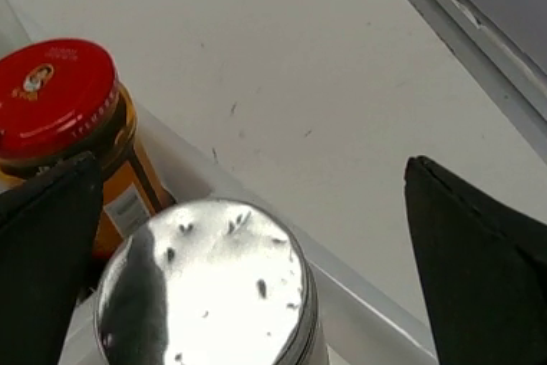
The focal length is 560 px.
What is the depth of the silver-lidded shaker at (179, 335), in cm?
14.2
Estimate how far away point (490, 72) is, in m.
0.420
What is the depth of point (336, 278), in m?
0.221
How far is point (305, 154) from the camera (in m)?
0.366
